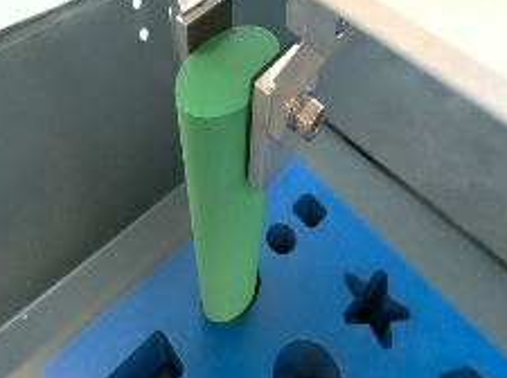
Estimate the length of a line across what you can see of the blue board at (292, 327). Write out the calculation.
Actual size ≈ 25.3 cm
Edges: (89, 327), (472, 327)
Size in pixels = 472 - 89 = 383 px
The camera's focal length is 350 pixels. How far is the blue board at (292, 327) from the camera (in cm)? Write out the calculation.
Distance from the camera = focal length · actual size / size in pixels = 350 · 25.3 / 383 = 23.1 cm
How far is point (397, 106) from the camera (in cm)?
36.5
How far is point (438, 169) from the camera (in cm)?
34.3
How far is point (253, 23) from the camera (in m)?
0.361
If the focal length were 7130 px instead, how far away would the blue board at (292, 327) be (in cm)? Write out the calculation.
Distance from the camera = focal length · actual size / size in pixels = 7130 · 25.3 / 383 = 471.0 cm
